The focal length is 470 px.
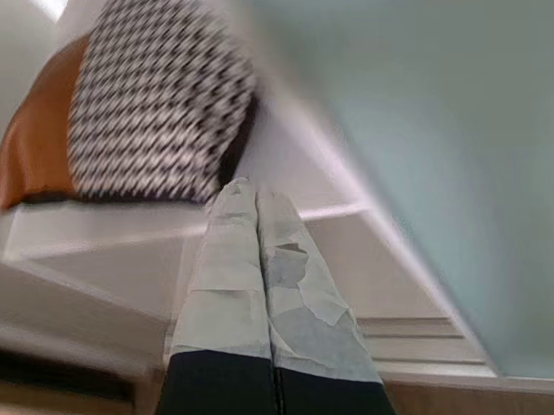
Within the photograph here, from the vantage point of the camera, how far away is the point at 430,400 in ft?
2.768

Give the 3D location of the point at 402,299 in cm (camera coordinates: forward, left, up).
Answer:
(84.4, -21.3, -15.9)

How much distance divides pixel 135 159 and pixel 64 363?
73.0 centimetres

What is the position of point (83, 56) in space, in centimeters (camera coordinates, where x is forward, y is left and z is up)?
(55.6, 23.8, 18.7)

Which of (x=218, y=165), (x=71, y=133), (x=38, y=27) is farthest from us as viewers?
(x=38, y=27)

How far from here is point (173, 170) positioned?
18.27 inches

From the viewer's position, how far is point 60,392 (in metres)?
0.934

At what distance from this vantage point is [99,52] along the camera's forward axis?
540 millimetres

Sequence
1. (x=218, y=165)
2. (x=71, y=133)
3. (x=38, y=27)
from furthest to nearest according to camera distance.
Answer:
(x=38, y=27) > (x=71, y=133) > (x=218, y=165)

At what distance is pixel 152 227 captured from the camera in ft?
1.826

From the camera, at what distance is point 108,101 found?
19.92 inches

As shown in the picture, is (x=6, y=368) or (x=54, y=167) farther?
(x=6, y=368)

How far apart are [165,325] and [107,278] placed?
22.1 cm

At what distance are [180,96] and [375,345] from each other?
22.58 inches

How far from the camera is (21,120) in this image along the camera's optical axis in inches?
22.29

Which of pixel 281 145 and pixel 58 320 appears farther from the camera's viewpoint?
pixel 58 320

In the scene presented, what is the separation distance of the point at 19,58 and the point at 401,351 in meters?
0.818

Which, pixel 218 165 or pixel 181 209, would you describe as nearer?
pixel 218 165

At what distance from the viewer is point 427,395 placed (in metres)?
0.848

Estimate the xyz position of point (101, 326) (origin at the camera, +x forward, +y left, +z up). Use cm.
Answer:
(90.3, 35.5, -24.0)

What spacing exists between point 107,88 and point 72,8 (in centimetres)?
27.5

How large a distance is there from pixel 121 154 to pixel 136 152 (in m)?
0.023

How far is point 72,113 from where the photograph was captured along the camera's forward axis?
21.08 inches
